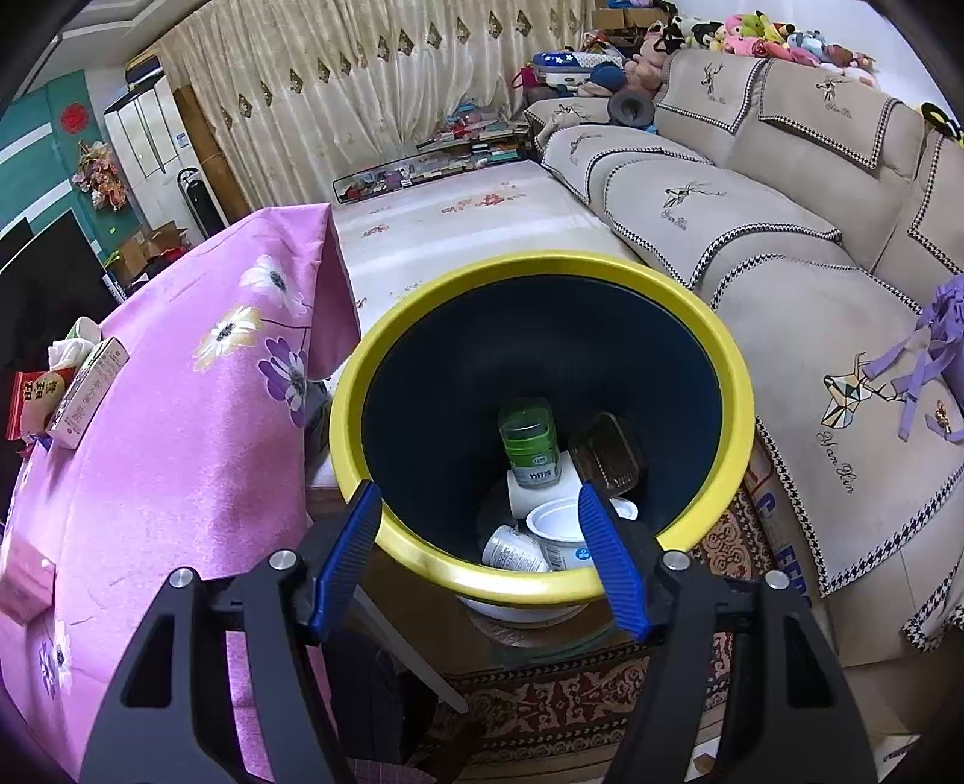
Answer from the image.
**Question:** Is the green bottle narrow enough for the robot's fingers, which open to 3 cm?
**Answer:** Nope

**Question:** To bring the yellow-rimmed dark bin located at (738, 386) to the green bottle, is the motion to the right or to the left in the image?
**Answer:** Left

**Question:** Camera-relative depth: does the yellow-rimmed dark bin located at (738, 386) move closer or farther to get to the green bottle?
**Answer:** Farther

